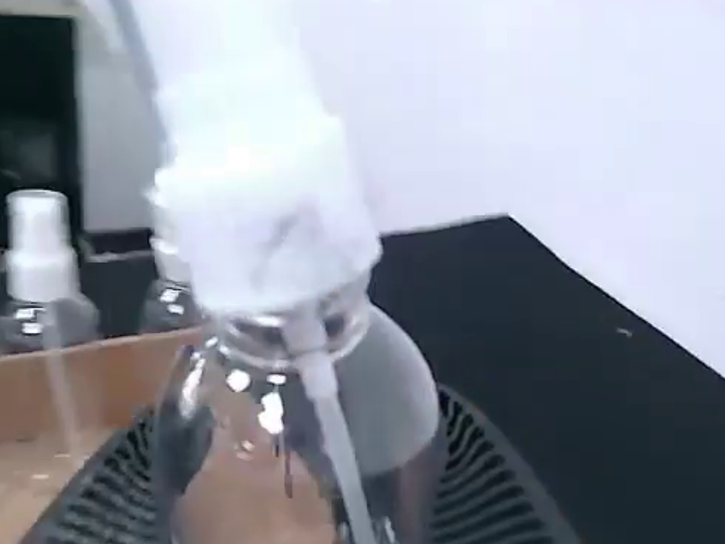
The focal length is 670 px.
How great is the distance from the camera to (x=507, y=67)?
61.6cm

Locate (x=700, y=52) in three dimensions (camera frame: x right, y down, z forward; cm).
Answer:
(23.5, -15.3, 47.9)

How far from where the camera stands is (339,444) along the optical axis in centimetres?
9.5

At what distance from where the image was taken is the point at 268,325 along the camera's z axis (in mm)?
90

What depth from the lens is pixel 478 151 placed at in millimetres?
668

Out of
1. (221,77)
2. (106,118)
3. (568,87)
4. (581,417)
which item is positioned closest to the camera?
(221,77)

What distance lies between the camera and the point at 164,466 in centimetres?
9.9

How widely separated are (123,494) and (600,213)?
537mm

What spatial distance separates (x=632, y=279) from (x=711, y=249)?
0.224 feet

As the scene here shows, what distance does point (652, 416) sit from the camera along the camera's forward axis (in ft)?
1.311

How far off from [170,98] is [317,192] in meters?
0.021

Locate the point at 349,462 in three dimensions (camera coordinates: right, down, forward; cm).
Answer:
(-0.2, 2.7, 9.6)

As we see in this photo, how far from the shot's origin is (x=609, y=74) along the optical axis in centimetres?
53.7

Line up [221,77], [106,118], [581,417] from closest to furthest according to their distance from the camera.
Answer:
[221,77]
[581,417]
[106,118]

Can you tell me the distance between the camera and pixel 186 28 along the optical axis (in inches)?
3.01

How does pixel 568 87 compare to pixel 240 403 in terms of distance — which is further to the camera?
pixel 568 87

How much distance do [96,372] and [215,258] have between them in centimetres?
28.6

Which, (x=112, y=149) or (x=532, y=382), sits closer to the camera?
(x=532, y=382)

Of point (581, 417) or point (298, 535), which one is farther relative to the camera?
point (581, 417)

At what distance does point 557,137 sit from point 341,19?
33.9cm

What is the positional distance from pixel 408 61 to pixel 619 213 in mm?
291

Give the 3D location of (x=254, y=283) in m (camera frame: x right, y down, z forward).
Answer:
(-0.014, 0.002, 0.085)

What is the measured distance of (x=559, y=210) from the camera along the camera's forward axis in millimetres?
604
